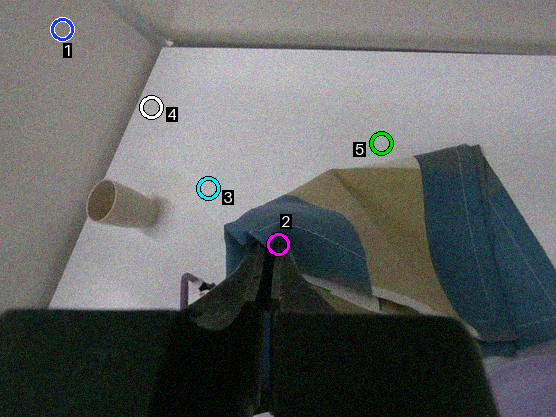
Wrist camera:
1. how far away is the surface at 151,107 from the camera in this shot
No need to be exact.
approximately 76 cm
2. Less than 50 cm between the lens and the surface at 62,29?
no
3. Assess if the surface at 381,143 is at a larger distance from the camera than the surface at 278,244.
yes
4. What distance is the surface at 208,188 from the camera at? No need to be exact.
approximately 61 cm
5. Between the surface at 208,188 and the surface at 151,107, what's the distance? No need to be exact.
approximately 29 cm
